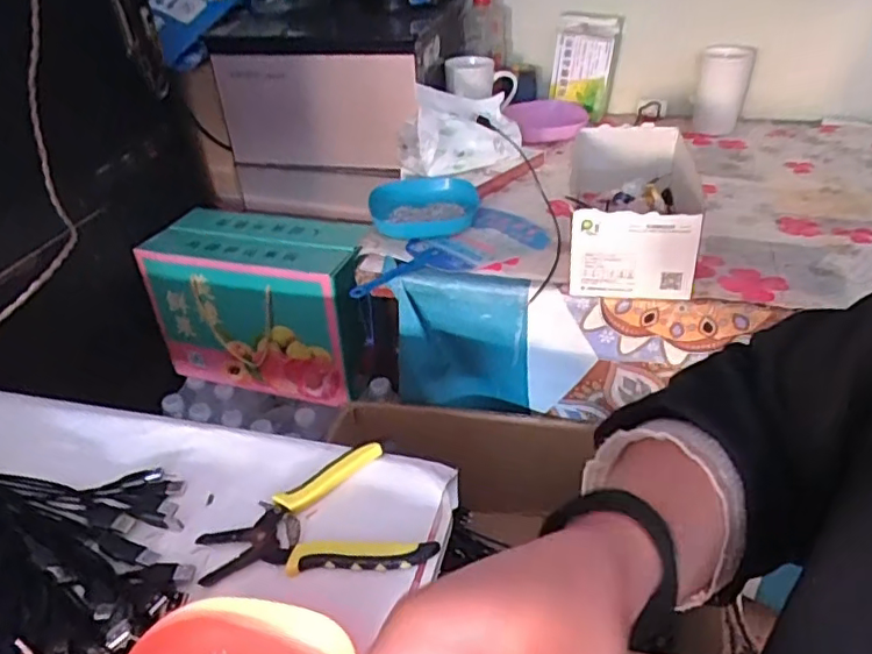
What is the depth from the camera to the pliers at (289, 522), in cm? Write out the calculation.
Edge pixels: (201, 546), (379, 444)
Physical span across the line of sight: about 15.0 cm
Apparent span = sqrt((379 - 201)^2 + (546 - 444)^2) = 205 px
Focal length: about 660 px
Depth = focal length * physical span / apparent span = 660 * 15.0 / 205 = 48.3 cm
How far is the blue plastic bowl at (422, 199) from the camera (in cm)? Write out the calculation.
Edge pixels: (369, 211), (479, 204)
Physical span across the line of sight: about 14.2 cm
Apparent span = sqrt((479 - 369)^2 + (211 - 204)^2) = 110 px
Depth = focal length * physical span / apparent span = 660 * 14.2 / 110 = 85.2 cm
